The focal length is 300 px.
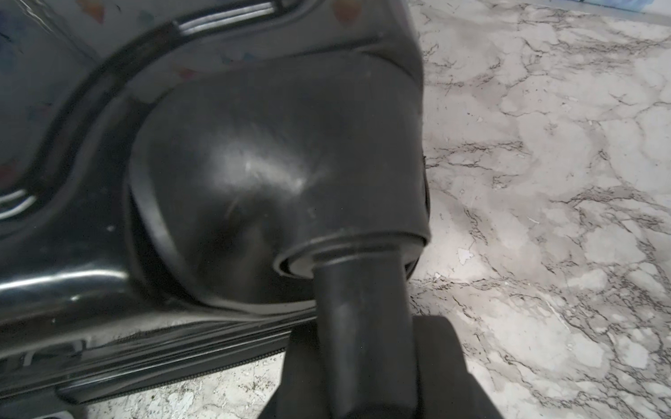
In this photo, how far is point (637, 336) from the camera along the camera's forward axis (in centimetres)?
24.7

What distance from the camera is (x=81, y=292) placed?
0.217 feet

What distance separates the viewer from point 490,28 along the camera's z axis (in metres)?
0.36

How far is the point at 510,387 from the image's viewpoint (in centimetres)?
25.3

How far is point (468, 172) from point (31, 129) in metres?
0.32

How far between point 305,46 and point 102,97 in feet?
0.15

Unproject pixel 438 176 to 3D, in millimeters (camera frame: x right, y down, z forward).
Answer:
(114, -33, 319)

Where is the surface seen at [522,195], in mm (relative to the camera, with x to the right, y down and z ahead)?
(200, -14, 298)

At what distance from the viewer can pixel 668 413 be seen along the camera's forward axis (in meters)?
0.23

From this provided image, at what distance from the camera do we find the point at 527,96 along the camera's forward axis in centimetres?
32.8

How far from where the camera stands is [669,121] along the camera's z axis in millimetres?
295

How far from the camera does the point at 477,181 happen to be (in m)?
0.31

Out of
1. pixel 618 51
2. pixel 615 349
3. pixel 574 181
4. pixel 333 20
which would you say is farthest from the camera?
pixel 618 51

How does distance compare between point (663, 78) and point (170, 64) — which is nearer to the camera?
point (170, 64)

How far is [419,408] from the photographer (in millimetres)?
61

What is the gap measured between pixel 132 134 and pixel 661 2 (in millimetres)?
570

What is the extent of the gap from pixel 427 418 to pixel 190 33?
0.302 ft

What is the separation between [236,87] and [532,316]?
1.031ft

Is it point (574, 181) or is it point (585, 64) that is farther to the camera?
point (585, 64)

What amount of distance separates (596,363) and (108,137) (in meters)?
0.37

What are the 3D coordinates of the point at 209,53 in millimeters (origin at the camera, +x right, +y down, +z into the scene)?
(-26, -31, 70)

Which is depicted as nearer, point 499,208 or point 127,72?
point 127,72

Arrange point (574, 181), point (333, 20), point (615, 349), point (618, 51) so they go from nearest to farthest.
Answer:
point (333, 20), point (615, 349), point (574, 181), point (618, 51)
